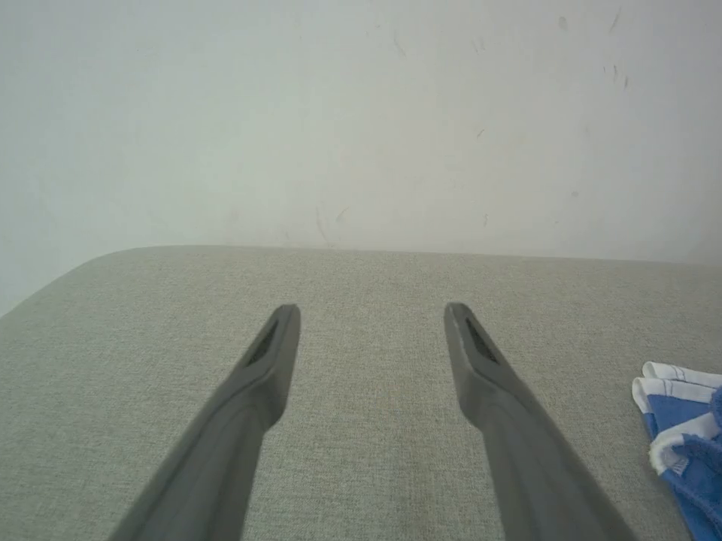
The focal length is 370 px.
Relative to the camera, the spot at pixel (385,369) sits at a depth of 263 mm.
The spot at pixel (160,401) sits 252 mm from the camera.
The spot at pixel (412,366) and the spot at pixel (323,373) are 63 mm apart.
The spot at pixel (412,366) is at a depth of 264 mm.
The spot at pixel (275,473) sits 204 mm from the camera.
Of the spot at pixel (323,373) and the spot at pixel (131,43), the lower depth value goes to the spot at pixel (323,373).
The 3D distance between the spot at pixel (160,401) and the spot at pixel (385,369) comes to 149 mm.
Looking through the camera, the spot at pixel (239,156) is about 569 mm away.
